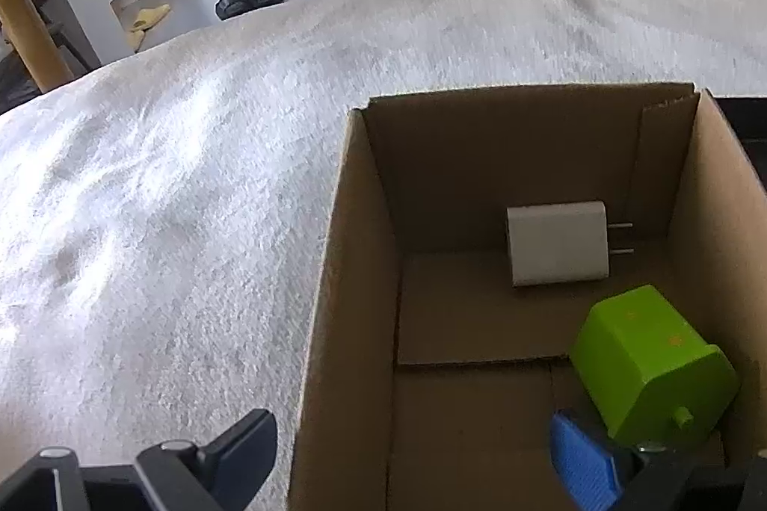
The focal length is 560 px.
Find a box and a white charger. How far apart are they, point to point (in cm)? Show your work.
Box: pixel (347, 312), depth ≈ 18.7 cm
White charger: pixel (560, 243), depth ≈ 24.5 cm
Difference in the image plane ≈ 9.2 cm
Depth difference = 24.5 − 18.7 = 5.8 cm
Straight-line distance = √(difference in the image plane² + depth difference²) = √(9.2² + 5.8²) = 10.9 cm
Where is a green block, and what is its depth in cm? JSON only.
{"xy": [653, 375], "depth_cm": 17.0}
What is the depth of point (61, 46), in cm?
134.8
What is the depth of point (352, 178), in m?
0.208
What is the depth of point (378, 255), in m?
0.239
